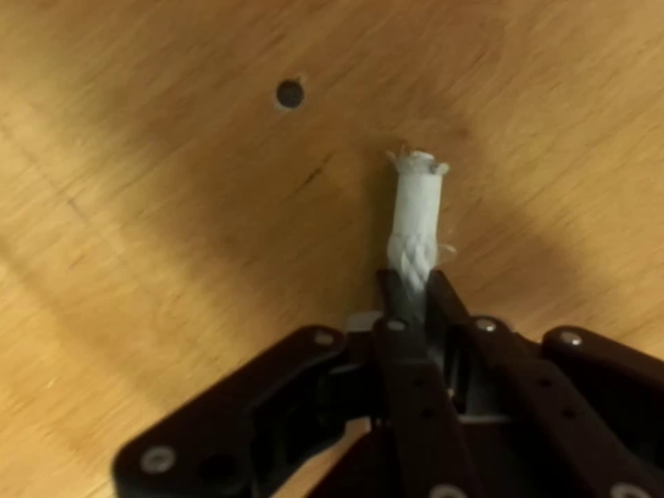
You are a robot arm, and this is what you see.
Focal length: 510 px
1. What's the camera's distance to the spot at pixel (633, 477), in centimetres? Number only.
7.2
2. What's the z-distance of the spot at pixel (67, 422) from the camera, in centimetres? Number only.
18.4
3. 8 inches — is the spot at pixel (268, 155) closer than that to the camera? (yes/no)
Yes
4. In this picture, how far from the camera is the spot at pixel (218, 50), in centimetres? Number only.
15.5
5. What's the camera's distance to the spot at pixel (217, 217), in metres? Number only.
0.167
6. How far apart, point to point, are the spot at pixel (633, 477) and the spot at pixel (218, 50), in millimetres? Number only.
147
